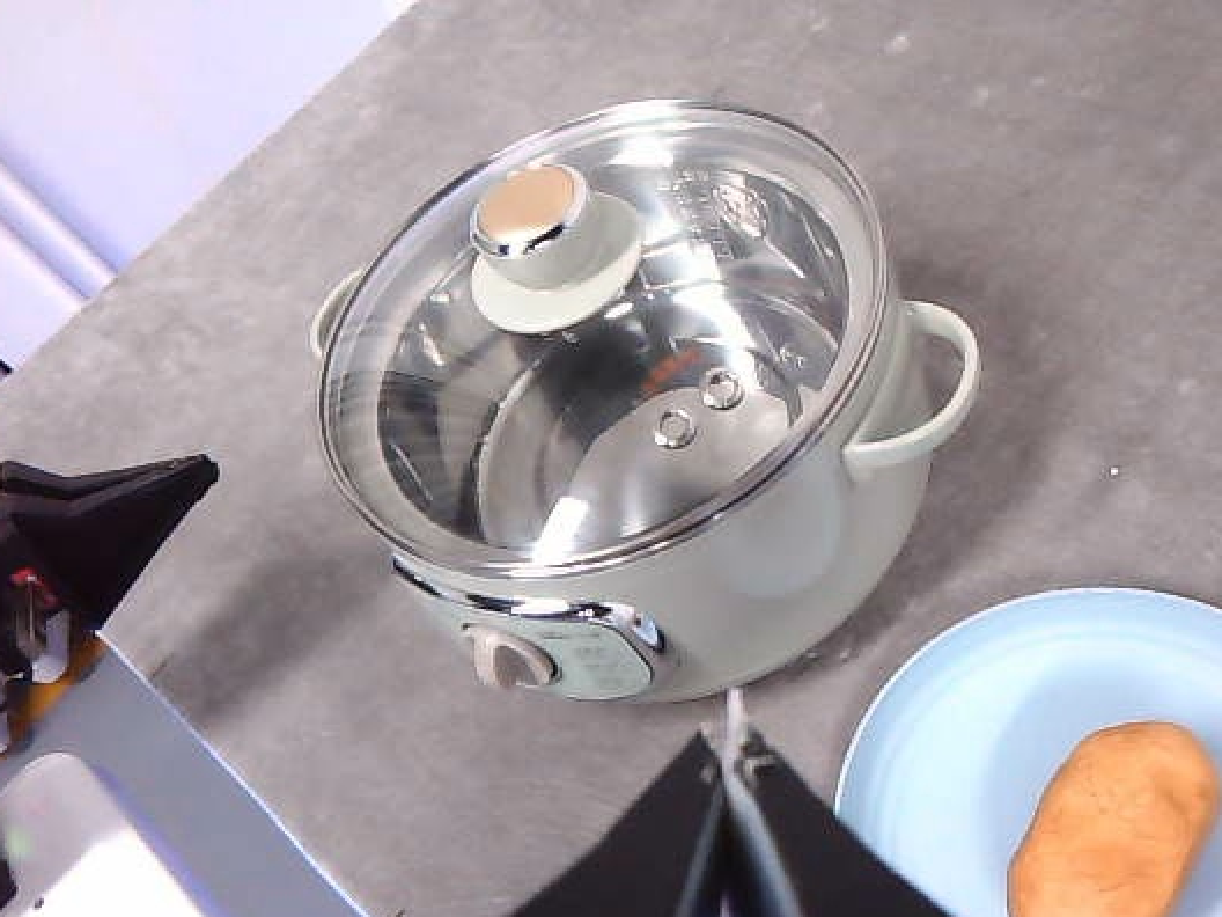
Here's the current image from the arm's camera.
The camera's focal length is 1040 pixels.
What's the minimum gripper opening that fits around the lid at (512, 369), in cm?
23.3
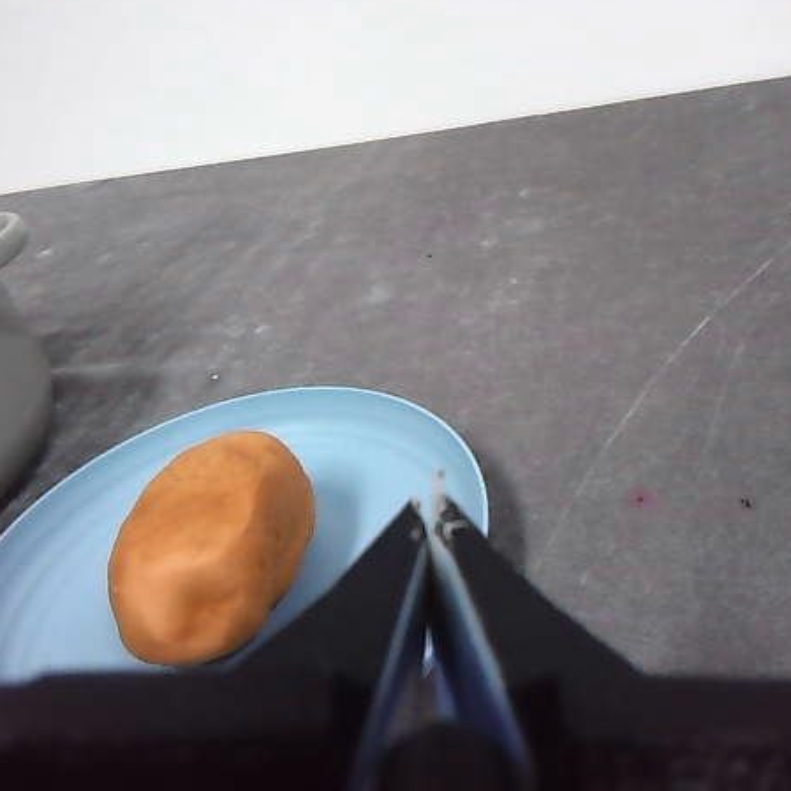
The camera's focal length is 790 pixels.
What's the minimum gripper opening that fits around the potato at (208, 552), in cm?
5.8
